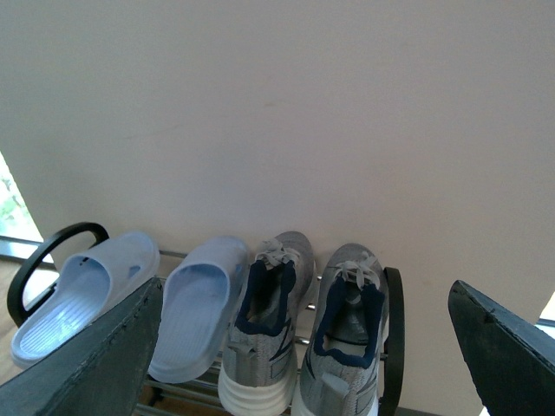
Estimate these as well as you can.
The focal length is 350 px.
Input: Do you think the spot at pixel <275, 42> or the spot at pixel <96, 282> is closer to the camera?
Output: spot at pixel <275, 42>
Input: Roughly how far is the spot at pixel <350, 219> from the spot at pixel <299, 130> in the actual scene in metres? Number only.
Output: 0.15
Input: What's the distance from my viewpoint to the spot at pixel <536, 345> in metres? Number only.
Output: 0.07
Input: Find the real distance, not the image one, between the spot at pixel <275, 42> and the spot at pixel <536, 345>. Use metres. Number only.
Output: 0.43
